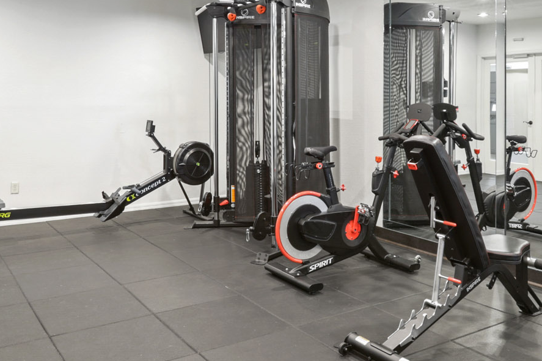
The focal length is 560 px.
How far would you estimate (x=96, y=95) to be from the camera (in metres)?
6.54

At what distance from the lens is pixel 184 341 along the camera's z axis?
334 cm

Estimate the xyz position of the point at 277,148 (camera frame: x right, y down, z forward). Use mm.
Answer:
(57, -319, 5154)

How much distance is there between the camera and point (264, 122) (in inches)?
213

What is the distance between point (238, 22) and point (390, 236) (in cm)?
271

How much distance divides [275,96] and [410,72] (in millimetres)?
1419

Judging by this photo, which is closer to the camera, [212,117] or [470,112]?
[470,112]

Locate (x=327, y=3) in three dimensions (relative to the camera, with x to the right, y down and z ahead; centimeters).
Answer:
(63, -197, 599)

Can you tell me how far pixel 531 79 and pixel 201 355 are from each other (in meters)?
3.34

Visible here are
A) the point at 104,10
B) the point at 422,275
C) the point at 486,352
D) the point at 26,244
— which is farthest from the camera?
the point at 104,10

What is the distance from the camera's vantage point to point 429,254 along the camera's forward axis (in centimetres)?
522

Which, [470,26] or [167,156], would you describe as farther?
[167,156]

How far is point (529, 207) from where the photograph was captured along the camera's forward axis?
501 centimetres

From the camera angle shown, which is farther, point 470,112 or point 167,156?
point 167,156

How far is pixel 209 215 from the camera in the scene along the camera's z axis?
6.54 metres

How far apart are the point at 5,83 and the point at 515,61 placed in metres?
5.15

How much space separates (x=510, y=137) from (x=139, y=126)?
4.25 metres

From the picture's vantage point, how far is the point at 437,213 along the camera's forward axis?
3.24 metres

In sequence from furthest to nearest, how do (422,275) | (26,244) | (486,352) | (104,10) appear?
(104,10), (26,244), (422,275), (486,352)

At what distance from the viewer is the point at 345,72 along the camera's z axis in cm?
610

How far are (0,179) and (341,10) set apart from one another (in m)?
4.22

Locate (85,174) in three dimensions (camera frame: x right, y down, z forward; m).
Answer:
(-2.20, -0.10, 6.58)

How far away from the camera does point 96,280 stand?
14.4ft
